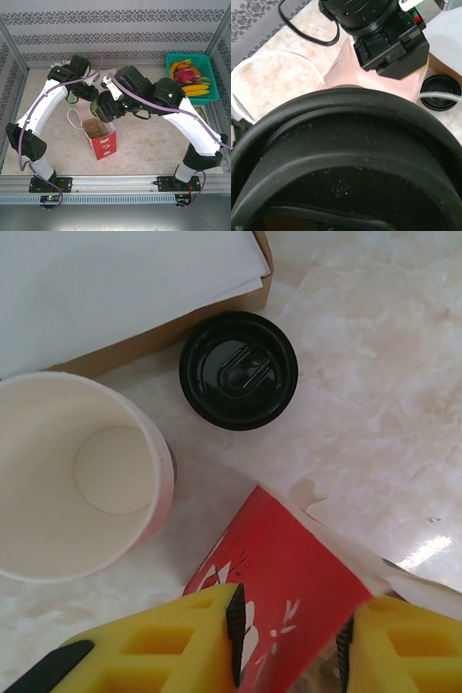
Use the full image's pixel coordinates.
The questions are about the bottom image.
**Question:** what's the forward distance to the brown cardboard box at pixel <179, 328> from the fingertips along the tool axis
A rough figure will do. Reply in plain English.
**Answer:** The forward distance from the fingertips along the gripper's pointing direction to the brown cardboard box at pixel <179, 328> is 22 centimeters.

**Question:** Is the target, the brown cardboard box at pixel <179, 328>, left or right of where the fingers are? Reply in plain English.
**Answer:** With respect to the fingers, the brown cardboard box at pixel <179, 328> is located on the left.

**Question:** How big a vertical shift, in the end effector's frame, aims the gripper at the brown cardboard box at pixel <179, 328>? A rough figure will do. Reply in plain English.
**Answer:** In the gripper frame, the vertical correction needed to align with the brown cardboard box at pixel <179, 328> is 4 centimeters up.

